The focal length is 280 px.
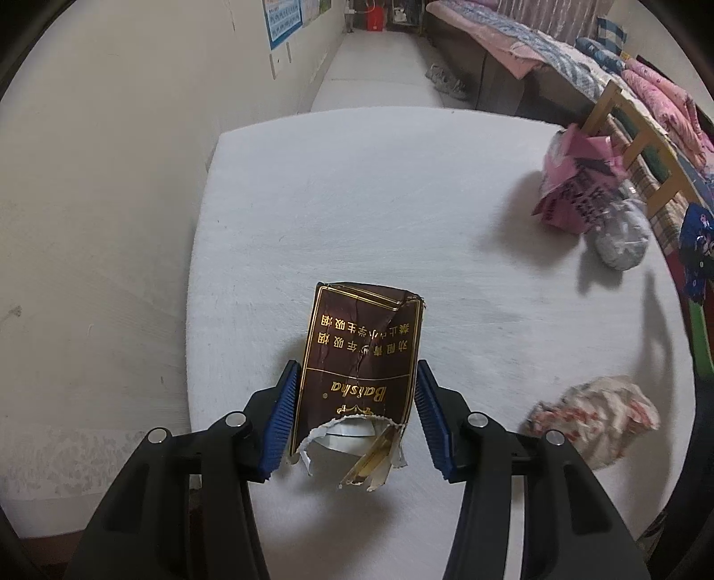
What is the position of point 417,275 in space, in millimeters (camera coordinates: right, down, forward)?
(38, -17, 173)

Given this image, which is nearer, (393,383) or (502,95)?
(393,383)

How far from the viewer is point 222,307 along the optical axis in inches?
6.47

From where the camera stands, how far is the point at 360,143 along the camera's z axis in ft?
0.712

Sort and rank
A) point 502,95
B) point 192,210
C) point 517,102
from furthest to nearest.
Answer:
point 502,95
point 517,102
point 192,210

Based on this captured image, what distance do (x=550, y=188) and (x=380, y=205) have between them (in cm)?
14.1

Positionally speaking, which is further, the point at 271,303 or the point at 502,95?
the point at 502,95

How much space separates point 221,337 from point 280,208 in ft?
0.334

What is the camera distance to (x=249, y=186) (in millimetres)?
200

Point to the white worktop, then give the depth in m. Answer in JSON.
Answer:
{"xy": [357, 200], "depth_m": 0.193}

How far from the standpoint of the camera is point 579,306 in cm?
16.6

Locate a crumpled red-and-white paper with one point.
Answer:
[593,415]

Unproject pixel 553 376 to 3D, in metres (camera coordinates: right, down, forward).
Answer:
(0.134, 0.052, 0.148)

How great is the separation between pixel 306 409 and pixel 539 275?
0.185 meters

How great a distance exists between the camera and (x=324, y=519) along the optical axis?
0.120m

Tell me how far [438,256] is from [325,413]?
12.8 centimetres

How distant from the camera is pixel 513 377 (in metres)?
0.149

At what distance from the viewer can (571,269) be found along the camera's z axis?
17.7 cm

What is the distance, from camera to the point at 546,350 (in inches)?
6.09
